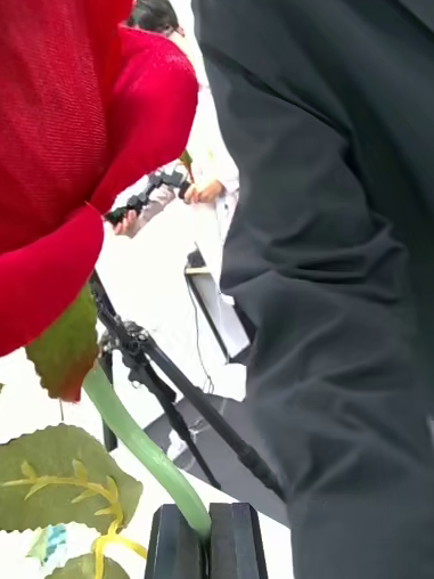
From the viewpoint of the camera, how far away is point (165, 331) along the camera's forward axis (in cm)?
255.2

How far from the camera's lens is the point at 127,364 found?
1114 mm

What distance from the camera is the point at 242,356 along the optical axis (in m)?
2.947

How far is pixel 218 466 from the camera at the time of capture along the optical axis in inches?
79.40

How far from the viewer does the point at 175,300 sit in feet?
8.457

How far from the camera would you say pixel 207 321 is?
2.763 meters

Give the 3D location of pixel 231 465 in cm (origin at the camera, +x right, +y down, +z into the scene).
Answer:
(6.5, 78.1, 197.8)

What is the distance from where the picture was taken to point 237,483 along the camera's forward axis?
184.9 centimetres

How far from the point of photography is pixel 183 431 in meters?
1.592

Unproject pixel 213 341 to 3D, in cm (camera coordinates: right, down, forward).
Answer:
(-2.3, 32.5, 280.8)

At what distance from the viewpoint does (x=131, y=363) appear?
1108 millimetres
